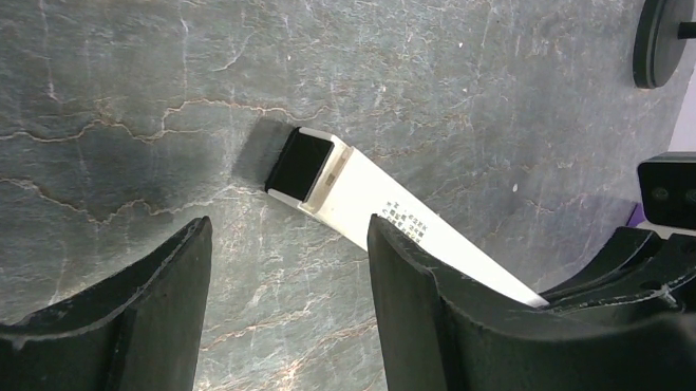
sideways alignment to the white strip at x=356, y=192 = 0.024 meters to the right.
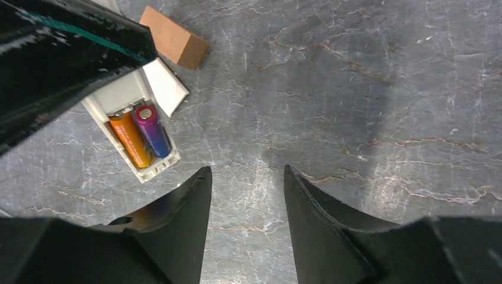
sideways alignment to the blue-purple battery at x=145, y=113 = 0.050 meters to the left.
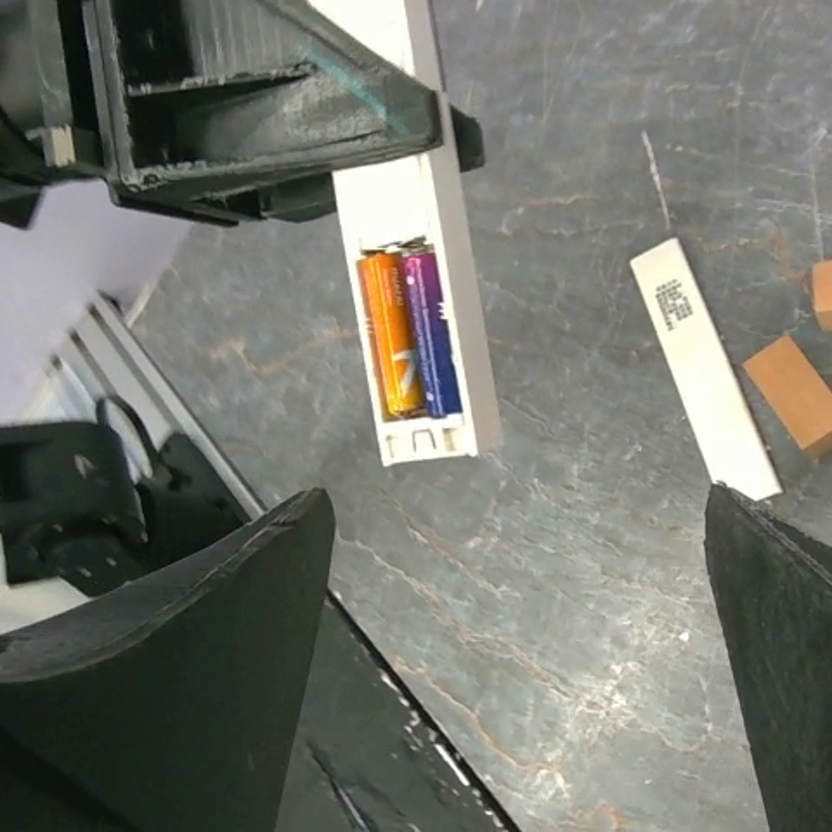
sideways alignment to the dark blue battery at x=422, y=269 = 0.025 meters to the left.
